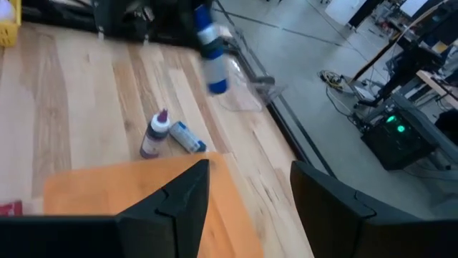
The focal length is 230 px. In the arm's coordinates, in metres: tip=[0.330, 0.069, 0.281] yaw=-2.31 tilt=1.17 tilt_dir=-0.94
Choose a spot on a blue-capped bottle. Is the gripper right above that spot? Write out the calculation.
Blue-capped bottle: pixel (213, 68)
Going straight down, the gripper lands: below the picture
Gap right in the picture ≈ 0.004 m
Gap up in the picture ≈ 0.219 m
Picture right, in the arm's axes = (cos(yaw), sin(yaw)) = (cos(-2.31), sin(-2.31)) = (-0.674, -0.739)
Picture up, in the arm's axes = (-sin(yaw), cos(yaw)) = (0.739, -0.674)
Move = gap right × picture right + gap up × picture up = 0.004 × (-0.674, -0.739) + 0.219 × (0.739, -0.674) = (0.159, -0.151) m
Target = tip + move = (0.330, 0.069) + (0.159, -0.151) = (0.489, -0.082) m
Distance to move = √(0.159² + (-0.151)²) = 0.219 m
Lined up (within 0.02 m)? 0.219 ≥ 0.02, so no
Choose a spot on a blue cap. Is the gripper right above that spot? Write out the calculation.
Blue cap: pixel (202, 18)
Going straight down, the gripper lands: below the picture
Gap right in the picture ≈ -0.030 m
Gap up in the picture ≈ 0.256 m
Picture right, in the arm's axes = (cos(yaw), sin(yaw)) = (cos(-2.31), sin(-2.31)) = (-0.674, -0.739)
Picture up, in the arm's axes = (-sin(yaw), cos(yaw)) = (0.739, -0.674)
Move = gap right × picture right + gap up × picture up = -0.030 × (-0.674, -0.739) + 0.256 × (0.739, -0.674) = (0.209, -0.150) m
Target = tip + move = (0.330, 0.069) + (0.209, -0.150) = (0.539, -0.081) m
Distance to move = √(0.209² + (-0.150)²) = 0.257 m
Lined up (within 0.02 m)? 0.257 ≥ 0.02, so no
